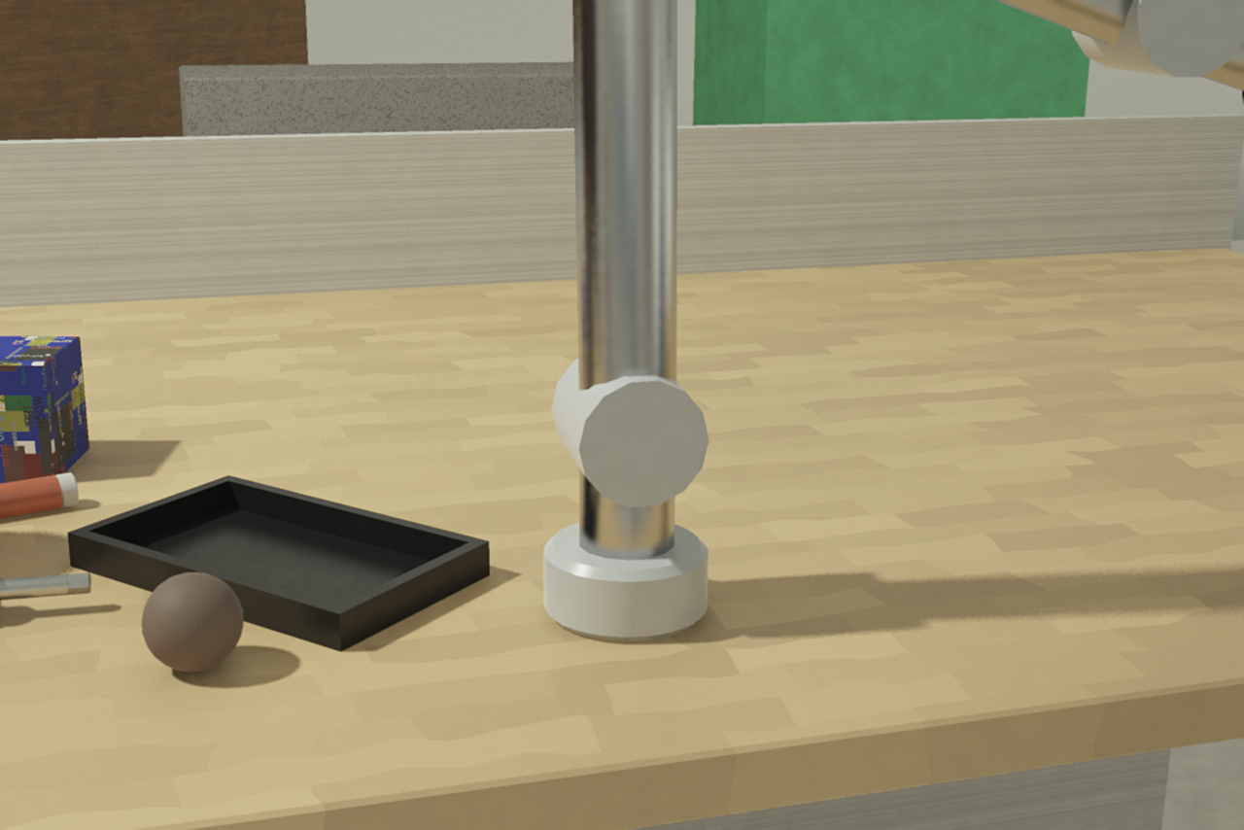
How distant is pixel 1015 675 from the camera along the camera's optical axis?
0.701m

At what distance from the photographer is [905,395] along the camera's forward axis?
3.734 ft

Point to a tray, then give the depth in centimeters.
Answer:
(287, 557), 81.8 centimeters

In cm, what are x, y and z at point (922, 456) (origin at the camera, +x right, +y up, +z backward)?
(18.8, -2.6, -100.2)

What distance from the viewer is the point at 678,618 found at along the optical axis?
0.733 metres

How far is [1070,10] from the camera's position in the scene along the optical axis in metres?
0.739

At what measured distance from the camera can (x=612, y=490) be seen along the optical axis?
71.1 centimetres

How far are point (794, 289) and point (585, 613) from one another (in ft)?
2.640

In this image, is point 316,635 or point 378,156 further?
point 378,156

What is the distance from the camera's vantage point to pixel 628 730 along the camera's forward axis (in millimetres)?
648

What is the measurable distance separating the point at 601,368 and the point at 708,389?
44.2 cm

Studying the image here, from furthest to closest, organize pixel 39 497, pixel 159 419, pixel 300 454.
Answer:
pixel 159 419
pixel 300 454
pixel 39 497

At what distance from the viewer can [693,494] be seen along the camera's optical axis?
3.044 feet

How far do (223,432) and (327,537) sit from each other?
0.220m

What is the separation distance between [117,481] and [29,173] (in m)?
0.521

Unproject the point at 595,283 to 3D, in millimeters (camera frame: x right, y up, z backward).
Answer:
(-12, 58, -701)

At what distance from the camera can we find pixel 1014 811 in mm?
1845

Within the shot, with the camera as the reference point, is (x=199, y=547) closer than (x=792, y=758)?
No
